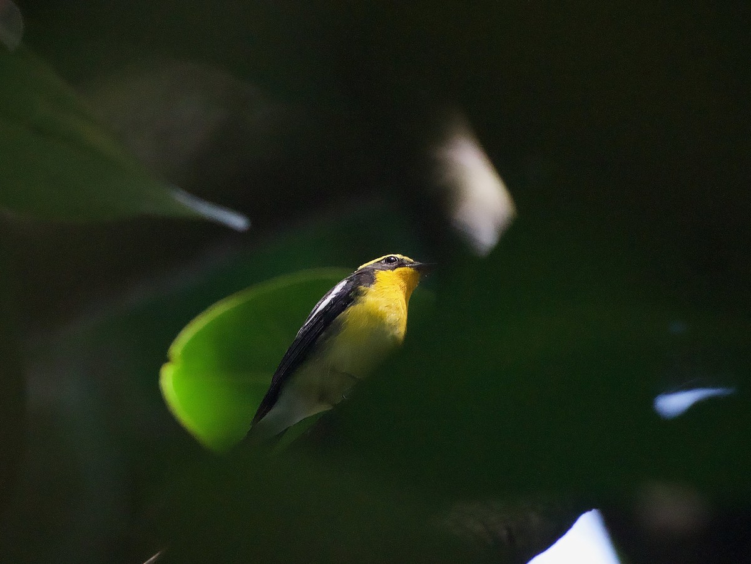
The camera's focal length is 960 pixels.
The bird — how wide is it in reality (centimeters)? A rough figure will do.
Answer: 4 centimeters.
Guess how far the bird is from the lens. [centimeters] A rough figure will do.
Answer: 44 centimeters.
